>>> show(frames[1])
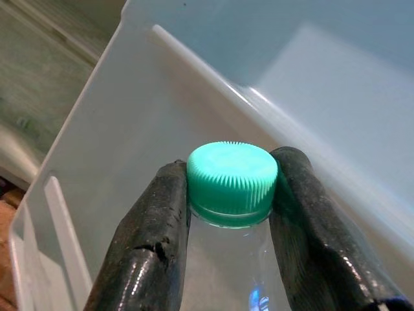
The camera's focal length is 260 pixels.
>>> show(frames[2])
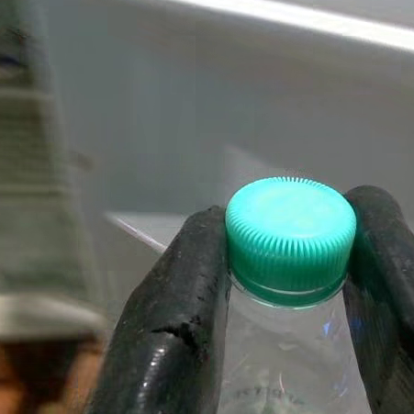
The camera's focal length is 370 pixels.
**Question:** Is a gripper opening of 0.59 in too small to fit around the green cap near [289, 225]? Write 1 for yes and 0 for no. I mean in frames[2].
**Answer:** 1

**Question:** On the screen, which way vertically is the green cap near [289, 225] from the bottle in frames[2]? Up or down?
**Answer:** Up

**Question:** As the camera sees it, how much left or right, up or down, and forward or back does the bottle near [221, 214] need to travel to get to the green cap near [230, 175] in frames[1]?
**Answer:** Right: 0.1 in, up: 0.5 in and back: 0.1 in

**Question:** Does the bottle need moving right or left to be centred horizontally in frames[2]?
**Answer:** Left

